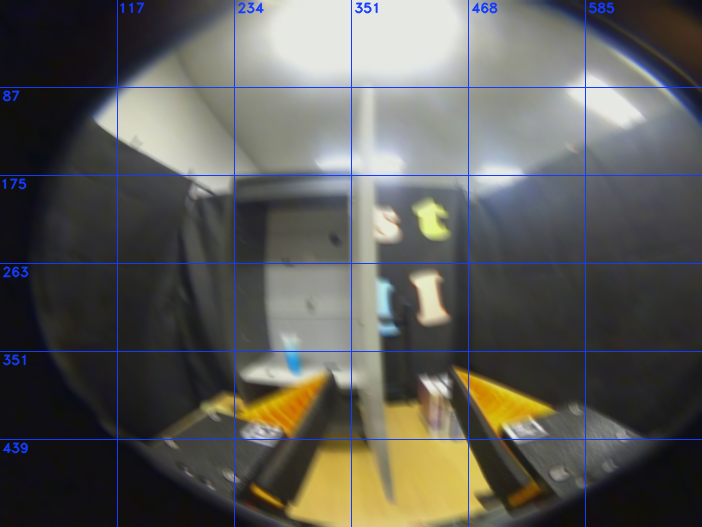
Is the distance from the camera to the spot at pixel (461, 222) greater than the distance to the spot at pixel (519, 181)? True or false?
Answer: True.
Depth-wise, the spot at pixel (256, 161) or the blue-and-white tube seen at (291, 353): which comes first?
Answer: The blue-and-white tube seen at (291, 353).
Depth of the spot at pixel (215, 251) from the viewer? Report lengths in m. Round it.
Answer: 1.3 m.
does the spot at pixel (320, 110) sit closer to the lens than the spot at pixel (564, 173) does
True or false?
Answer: False.
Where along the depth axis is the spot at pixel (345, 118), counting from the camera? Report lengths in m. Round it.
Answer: 2.2 m.
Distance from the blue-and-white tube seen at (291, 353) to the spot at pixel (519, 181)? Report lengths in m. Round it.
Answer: 1.3 m.
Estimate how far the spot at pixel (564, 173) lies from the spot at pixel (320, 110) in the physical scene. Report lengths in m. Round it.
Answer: 2.4 m.
